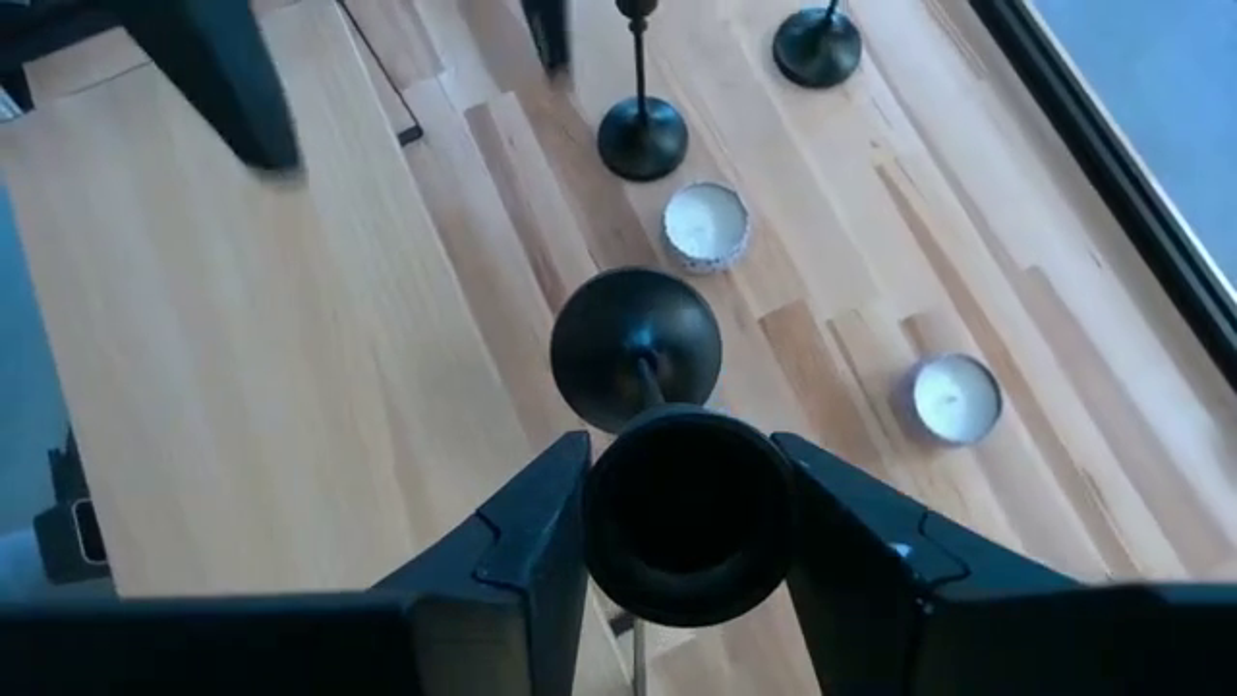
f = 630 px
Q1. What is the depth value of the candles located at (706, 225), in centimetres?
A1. 44.2 cm.

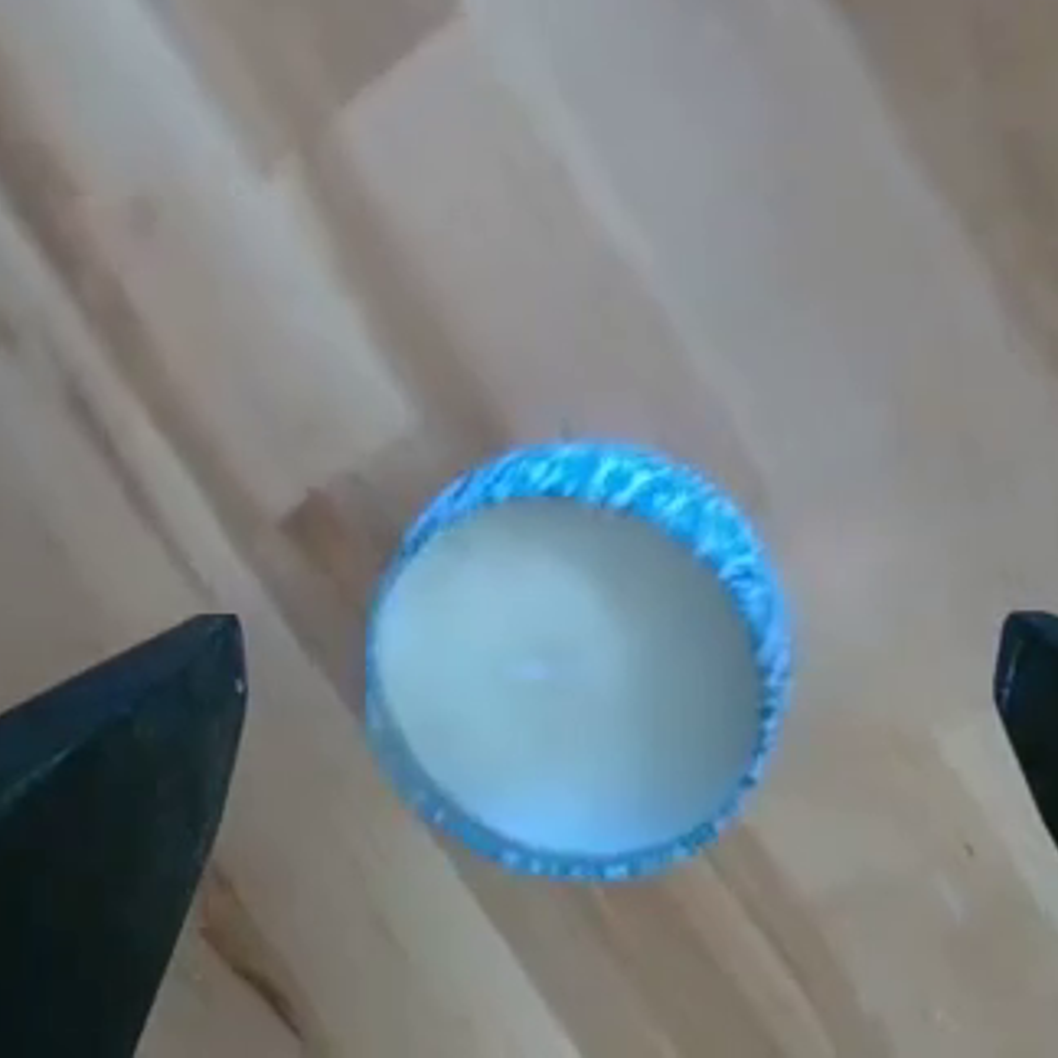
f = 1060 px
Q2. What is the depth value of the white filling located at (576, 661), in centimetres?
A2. 15.6 cm.

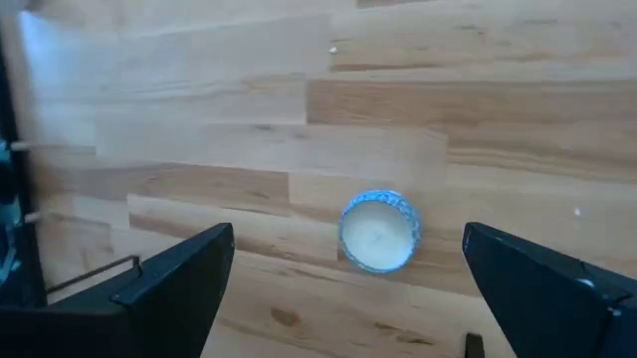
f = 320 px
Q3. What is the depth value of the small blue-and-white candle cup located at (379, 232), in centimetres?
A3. 24.9 cm.

